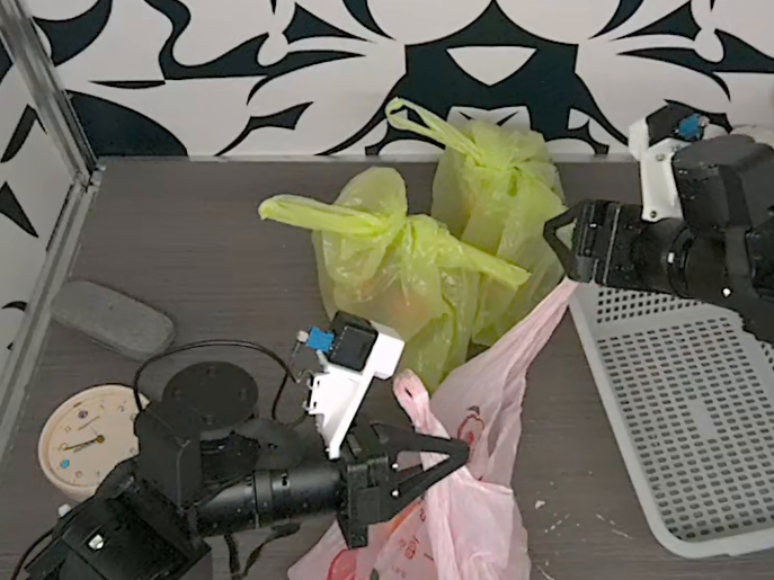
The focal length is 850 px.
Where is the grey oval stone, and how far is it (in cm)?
(136, 330), 100.8 cm
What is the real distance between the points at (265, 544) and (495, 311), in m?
0.434
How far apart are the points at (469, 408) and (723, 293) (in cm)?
30.9
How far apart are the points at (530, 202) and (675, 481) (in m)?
0.343
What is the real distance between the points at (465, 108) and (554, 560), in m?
0.629
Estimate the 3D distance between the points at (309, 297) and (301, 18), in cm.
35.9
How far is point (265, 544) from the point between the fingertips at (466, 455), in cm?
15.7
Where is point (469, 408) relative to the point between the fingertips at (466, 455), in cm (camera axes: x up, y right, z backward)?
0.0, 0.5, -18.4
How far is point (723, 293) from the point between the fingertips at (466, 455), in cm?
21.8
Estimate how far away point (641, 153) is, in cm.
68.1
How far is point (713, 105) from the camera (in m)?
1.213
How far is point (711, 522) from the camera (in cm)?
89.1
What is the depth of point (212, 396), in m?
0.514
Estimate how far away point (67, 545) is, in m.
0.505
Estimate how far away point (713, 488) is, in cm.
91.0
